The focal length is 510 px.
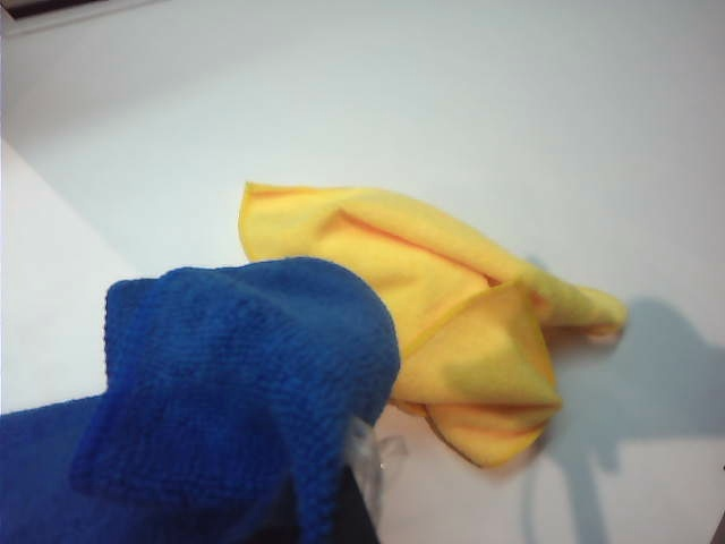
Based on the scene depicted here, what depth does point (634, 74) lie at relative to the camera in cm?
55.3

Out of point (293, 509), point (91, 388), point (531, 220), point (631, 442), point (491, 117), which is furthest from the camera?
point (491, 117)

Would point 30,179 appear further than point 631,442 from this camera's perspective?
No

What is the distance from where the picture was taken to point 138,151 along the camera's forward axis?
33.3 cm

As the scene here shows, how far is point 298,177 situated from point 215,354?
0.26 m

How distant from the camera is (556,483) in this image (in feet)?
0.99

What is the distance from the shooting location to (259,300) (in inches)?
4.77

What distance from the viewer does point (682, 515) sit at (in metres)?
0.32

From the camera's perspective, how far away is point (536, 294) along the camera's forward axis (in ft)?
0.99

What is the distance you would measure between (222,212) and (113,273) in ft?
0.24

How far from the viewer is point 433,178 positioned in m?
0.40

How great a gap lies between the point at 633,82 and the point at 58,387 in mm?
579

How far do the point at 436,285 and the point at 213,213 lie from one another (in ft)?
0.49

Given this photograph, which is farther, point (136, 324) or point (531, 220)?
point (531, 220)

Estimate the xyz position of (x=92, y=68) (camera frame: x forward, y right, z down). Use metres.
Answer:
(0.355, -0.192, -0.141)

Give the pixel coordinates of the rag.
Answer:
(228, 387)

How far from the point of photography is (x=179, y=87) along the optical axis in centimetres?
36.8

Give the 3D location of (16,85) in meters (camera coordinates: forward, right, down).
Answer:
(0.331, -0.229, -0.121)
